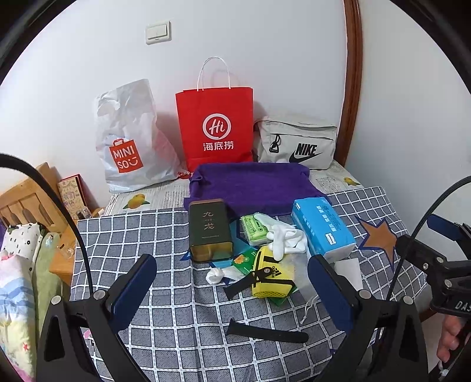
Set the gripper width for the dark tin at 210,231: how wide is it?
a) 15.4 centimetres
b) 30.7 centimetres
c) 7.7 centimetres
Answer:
c)
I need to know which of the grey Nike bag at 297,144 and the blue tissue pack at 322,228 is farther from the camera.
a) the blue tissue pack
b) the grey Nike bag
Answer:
b)
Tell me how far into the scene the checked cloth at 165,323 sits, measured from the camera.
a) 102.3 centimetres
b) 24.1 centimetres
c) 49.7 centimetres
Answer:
b)
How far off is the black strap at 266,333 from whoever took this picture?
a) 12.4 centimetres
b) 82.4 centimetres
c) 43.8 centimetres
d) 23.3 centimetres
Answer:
d)
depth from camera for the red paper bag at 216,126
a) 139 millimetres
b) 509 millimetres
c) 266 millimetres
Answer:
b)
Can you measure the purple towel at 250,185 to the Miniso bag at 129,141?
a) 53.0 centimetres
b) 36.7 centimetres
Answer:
b)
